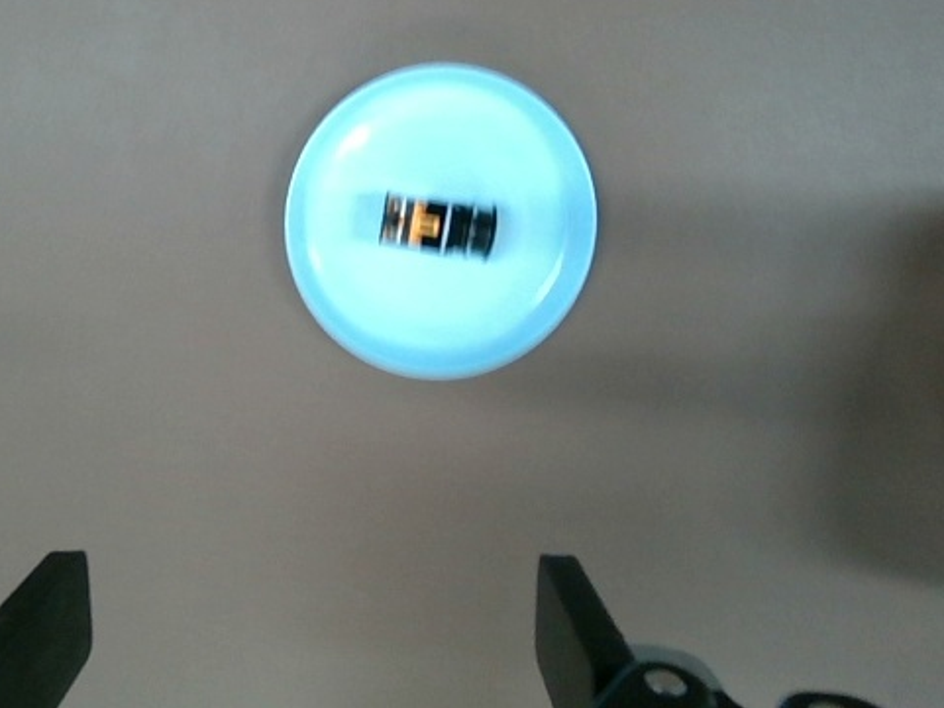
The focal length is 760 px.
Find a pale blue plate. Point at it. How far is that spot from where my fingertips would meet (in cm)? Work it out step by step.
Where the fingertips would meet: at (313, 596), depth ≈ 16.4 cm
Pale blue plate: at (458, 134), depth ≈ 45.4 cm
Ahead = object depth − fingertip depth = 45.4 − 16.4 = 29.0 cm
Right of the fingertips ≈ 6.8 cm
Down from the fingertips ≈ -16.6 cm
Straight-line distance = √(ahead² + right² + down²) = √(29.0² + 6.8² + (-16.6)²) = 34.1 cm
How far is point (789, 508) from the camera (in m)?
0.499
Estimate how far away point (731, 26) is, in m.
0.441
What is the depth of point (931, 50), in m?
0.437
